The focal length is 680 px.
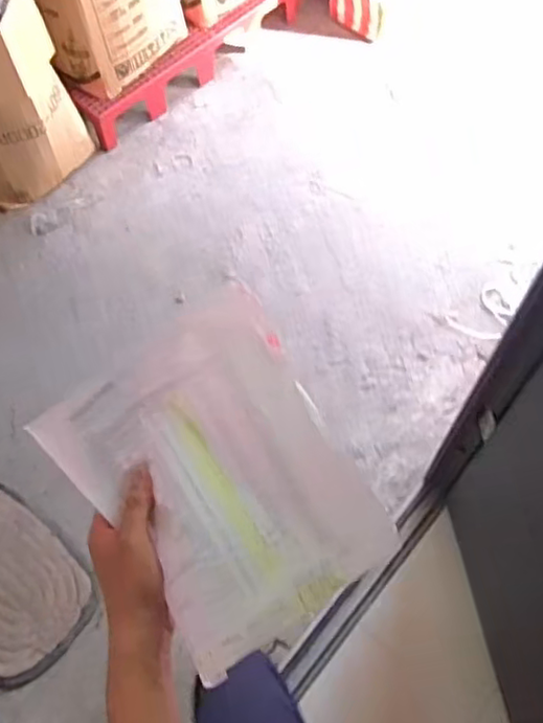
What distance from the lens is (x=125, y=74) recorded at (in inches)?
82.48

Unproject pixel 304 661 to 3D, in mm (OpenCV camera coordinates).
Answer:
(67, 622, 1396)

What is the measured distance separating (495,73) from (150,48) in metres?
1.09

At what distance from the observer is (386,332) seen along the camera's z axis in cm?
188.0

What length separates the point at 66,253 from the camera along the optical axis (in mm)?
2013

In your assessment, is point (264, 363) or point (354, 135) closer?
point (264, 363)

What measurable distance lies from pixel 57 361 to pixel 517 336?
1.27 meters

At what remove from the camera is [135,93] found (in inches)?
85.90

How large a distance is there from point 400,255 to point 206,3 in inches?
41.98

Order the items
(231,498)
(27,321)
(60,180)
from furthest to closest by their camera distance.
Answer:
1. (60,180)
2. (27,321)
3. (231,498)

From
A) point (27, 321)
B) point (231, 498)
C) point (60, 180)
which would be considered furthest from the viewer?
point (60, 180)

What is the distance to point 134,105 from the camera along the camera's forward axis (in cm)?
220.3

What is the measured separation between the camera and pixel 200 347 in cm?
60.9

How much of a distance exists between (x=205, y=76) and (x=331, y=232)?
2.612 feet

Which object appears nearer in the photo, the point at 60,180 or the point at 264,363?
the point at 264,363

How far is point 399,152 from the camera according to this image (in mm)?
2202

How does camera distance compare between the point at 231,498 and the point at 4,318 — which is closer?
the point at 231,498

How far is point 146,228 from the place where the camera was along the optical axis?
2.07m

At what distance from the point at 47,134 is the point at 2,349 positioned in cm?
64.8

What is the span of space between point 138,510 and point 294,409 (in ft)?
0.53

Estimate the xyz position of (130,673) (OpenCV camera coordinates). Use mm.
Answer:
(-108, 236, 506)

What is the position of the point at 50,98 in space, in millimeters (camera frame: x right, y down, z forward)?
(-633, -749, 1912)

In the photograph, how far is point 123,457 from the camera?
58.8 centimetres
